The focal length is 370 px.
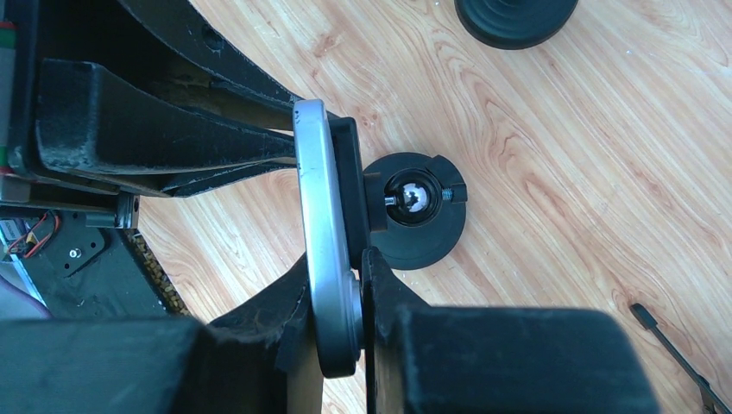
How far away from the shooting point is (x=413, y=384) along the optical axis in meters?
0.03

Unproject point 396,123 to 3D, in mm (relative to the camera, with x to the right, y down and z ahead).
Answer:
(34, -80, 368)

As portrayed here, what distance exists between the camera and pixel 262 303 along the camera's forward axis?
0.08 m

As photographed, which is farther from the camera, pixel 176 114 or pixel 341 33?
pixel 341 33

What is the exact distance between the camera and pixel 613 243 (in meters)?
0.34

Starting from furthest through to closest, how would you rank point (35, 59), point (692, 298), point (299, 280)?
point (692, 298)
point (299, 280)
point (35, 59)

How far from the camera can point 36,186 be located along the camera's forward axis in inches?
3.90

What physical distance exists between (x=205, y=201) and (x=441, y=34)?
29.8 cm

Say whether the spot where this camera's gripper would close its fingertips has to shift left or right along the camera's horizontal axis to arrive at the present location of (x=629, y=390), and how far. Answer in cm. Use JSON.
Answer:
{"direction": "right", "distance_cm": 2.8}

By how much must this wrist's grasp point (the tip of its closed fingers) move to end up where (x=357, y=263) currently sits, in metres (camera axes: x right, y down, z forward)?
(0.004, 0.001, -0.029)

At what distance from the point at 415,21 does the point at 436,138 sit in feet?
0.39

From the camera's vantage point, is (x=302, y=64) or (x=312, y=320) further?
(x=302, y=64)

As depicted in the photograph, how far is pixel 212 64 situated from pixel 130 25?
0.089ft

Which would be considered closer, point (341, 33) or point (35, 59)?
point (35, 59)

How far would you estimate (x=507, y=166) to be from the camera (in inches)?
13.83

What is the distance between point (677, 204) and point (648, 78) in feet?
0.38

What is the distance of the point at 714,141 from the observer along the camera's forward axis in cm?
32.6

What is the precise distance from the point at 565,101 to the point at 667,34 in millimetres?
104

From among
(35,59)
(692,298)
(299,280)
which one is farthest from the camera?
(692,298)

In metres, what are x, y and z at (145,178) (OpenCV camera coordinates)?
(-0.071, -0.009, 0.120)

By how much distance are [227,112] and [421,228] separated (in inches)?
9.41

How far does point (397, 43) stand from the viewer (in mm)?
370

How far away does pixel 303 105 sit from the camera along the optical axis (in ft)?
0.29

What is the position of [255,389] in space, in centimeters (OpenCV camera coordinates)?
(-1.6, 2.7, 5.4)

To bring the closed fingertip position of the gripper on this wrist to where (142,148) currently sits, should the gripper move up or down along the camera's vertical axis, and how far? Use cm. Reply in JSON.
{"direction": "up", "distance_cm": 3.2}

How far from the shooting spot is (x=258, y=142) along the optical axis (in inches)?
5.23

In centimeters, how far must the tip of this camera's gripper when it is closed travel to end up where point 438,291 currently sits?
23.2
